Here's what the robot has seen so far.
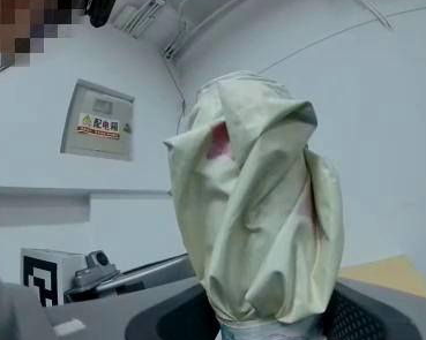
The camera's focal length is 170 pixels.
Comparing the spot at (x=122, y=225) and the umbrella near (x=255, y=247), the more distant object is the spot at (x=122, y=225).
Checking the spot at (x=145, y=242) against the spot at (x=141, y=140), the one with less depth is the spot at (x=145, y=242).
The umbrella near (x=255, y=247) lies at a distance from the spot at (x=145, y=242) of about forty-nine inches.
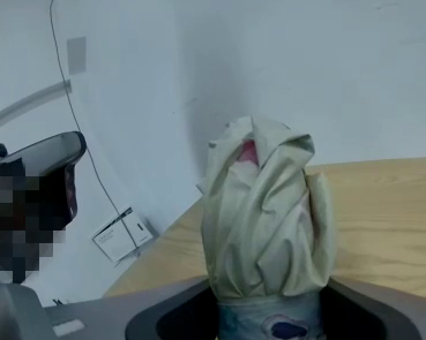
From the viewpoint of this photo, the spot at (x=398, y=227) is five inches away.
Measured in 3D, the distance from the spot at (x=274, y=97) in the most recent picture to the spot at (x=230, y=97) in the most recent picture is five inches.
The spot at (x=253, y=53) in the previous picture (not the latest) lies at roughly fifty inches from the camera.
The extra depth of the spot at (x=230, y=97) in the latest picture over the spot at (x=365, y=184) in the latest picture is nine inches.
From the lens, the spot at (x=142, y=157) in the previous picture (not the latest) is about fifty-two inches away.
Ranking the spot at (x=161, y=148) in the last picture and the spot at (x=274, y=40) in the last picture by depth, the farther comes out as the spot at (x=161, y=148) in the last picture.
